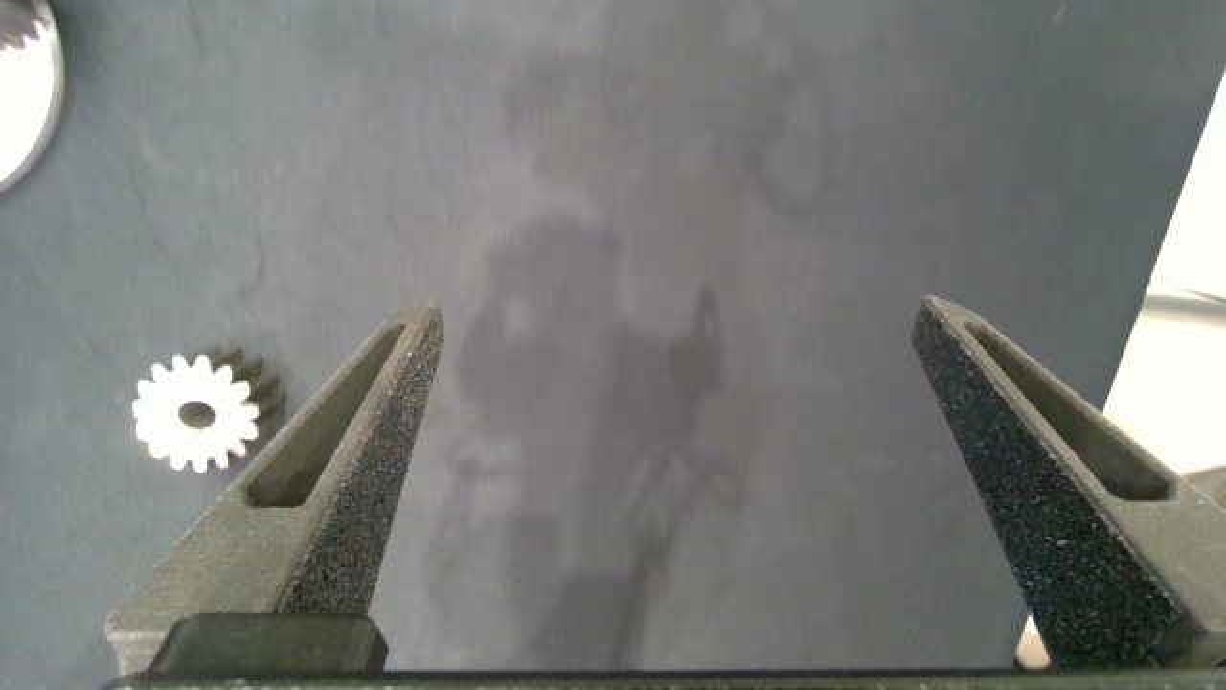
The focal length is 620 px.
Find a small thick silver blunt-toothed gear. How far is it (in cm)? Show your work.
Pixel: (205, 409)
Opposite edges: (202, 354), (213, 463)
Size in the image = sqrt((213 - 202)**2 + (463 - 354)**2) = 110 px
True size ~ 4.9 cm
Distance = focal length * true size / size in the image = 620 * 4.9 / 110 = 27.6 cm
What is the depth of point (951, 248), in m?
0.326
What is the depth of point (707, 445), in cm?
33.0
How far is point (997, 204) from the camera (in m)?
0.325
